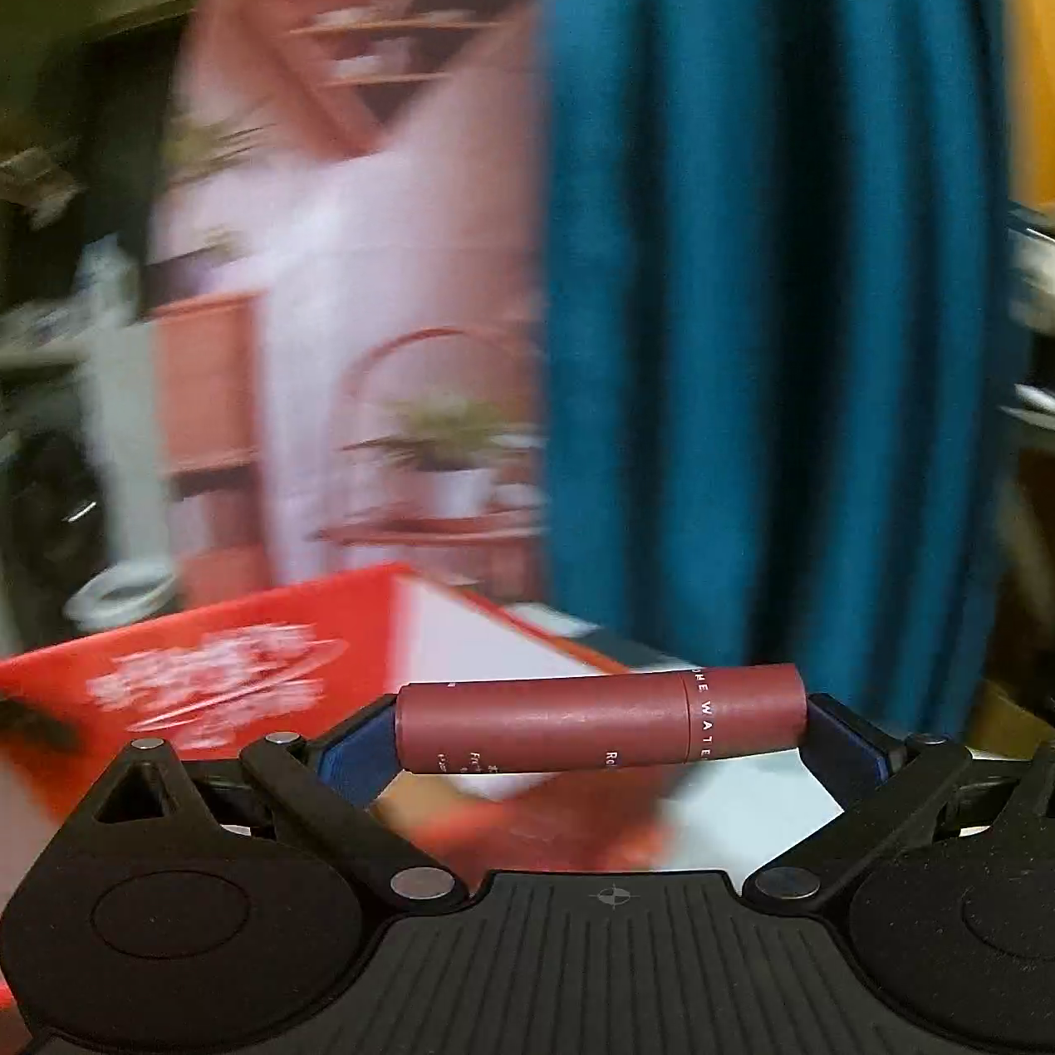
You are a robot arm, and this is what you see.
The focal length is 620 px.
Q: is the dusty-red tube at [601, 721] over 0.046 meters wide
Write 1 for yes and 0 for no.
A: 0
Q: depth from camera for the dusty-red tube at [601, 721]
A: 0.117 meters.
